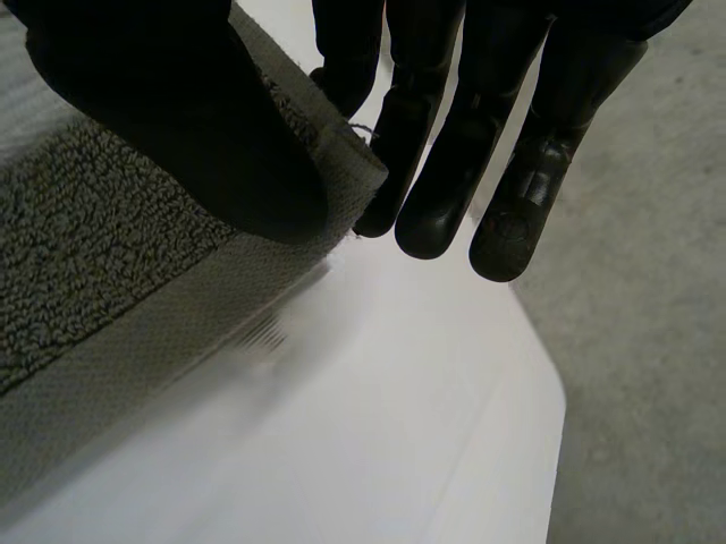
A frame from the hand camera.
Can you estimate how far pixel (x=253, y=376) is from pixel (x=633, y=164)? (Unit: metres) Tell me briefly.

About 0.490 m.

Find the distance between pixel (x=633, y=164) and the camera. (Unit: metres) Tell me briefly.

Around 0.501 m.

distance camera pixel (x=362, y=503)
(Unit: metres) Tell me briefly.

About 0.238 m from the camera.

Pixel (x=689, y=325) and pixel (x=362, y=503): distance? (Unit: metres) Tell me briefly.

Somewhere around 0.483 m.

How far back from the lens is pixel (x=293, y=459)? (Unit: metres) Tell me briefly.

That's 0.216 m.

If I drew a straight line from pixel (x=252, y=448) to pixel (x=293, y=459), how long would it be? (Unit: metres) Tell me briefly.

Around 0.024 m, point to point.

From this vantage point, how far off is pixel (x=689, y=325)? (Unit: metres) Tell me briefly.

It's roughly 0.521 m from the lens.

